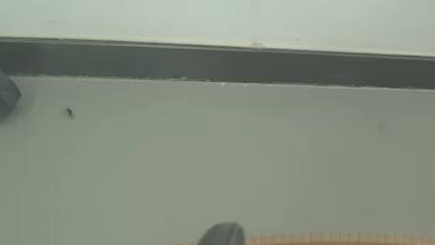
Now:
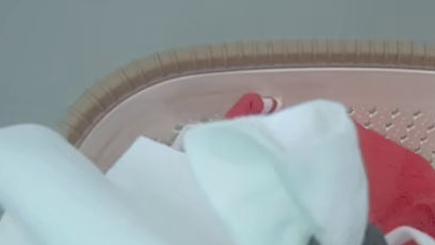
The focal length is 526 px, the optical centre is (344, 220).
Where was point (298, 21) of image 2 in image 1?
[262, 228]
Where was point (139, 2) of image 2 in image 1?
[141, 222]
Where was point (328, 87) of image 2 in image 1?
out of view
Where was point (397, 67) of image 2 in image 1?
out of view
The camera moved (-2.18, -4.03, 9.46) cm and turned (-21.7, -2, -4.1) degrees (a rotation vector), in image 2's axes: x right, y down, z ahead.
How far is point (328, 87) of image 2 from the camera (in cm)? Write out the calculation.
Same point in image 1: out of view, so can't triangulate
Depth: about 26.2 cm
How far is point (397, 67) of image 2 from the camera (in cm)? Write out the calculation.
Same point in image 1: out of view, so can't triangulate
Depth: about 25.7 cm
